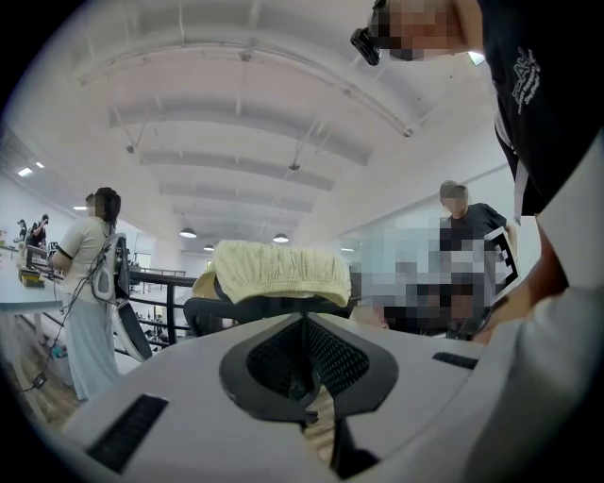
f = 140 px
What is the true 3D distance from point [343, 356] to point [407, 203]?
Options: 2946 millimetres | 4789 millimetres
2946 millimetres
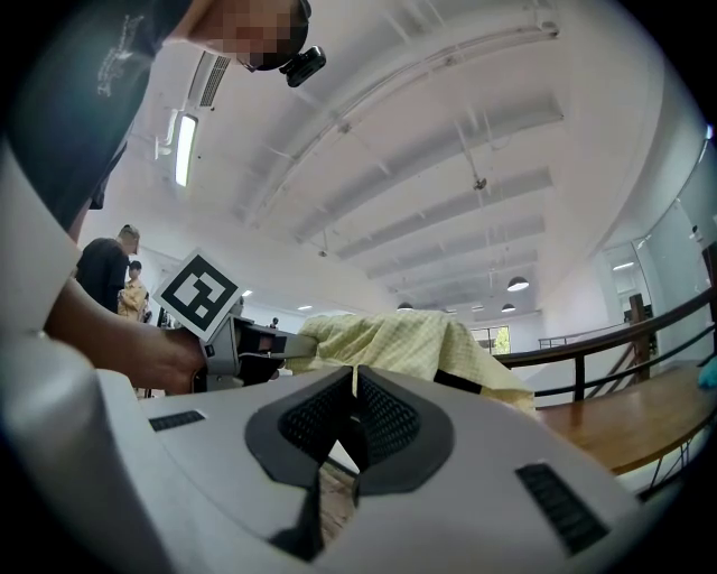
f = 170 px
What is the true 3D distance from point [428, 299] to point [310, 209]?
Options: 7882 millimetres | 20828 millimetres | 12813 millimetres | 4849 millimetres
4849 millimetres
